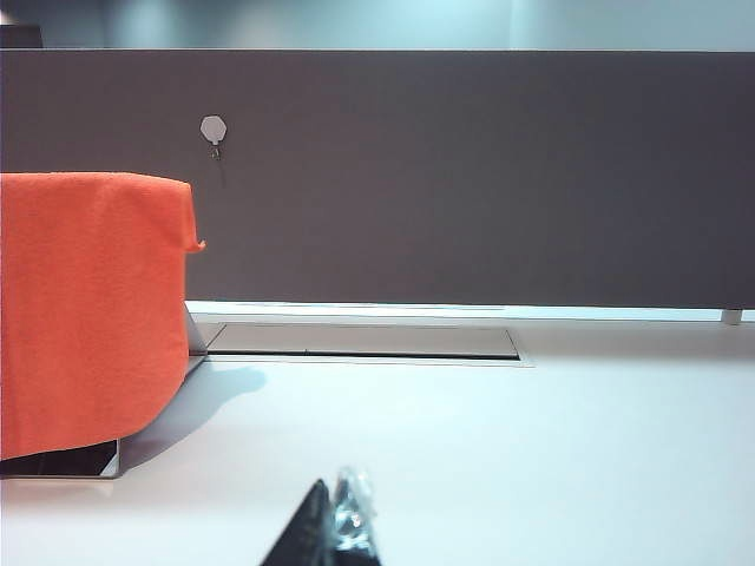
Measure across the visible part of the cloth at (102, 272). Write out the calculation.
Physical size ~ 20.4 cm
Edges: (102, 173), (102, 441)
Apparent size = 441 - 173 = 268 px
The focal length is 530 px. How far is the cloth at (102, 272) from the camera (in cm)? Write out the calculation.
Depth = focal length * physical size / apparent size = 530 * 20.4 / 268 = 40.3 cm
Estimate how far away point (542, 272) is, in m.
0.71
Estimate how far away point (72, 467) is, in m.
0.42
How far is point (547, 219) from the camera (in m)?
0.69
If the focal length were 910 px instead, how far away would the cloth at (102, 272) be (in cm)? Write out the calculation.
Depth = focal length * physical size / apparent size = 910 * 20.4 / 268 = 69.3 cm
